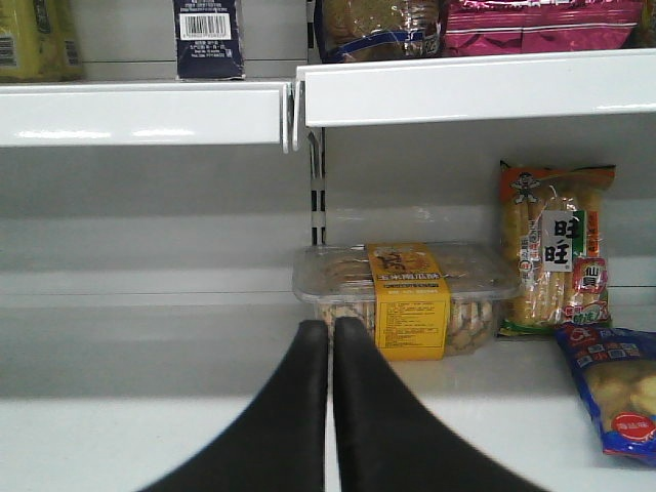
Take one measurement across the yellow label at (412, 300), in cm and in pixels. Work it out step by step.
Physical size ≈ 7.3 cm
Endpoints: (377, 304), (450, 297)
Apparent size = √((450 - 377)² + (304 - 297)²) = 73 px
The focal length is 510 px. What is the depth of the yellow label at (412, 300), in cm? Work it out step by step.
Depth = focal length · physical size / apparent size = 510 · 7.3 / 73 = 51.0 cm
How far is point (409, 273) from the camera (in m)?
0.541
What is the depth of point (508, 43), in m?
0.344
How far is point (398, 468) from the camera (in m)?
0.062
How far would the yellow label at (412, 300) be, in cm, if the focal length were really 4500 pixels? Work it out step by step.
Depth = focal length · physical size / apparent size = 4500 · 7.3 / 73 = 450.0 cm
